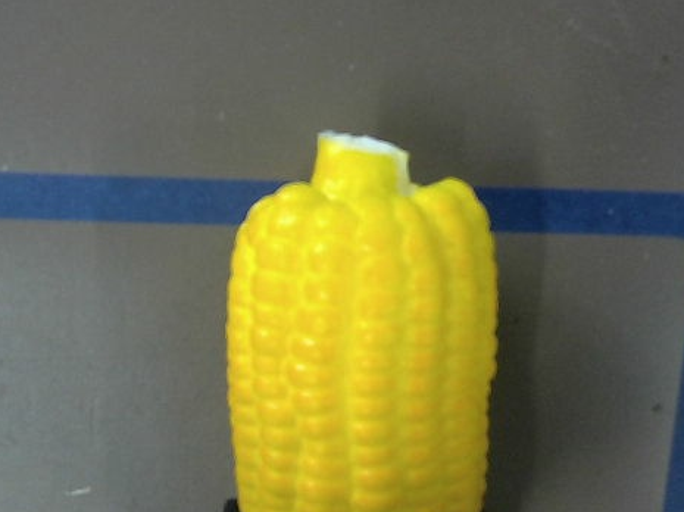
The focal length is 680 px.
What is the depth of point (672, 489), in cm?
16.9
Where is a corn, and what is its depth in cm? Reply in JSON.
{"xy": [361, 328], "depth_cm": 11.0}
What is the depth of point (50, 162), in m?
0.150
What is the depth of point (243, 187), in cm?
15.3
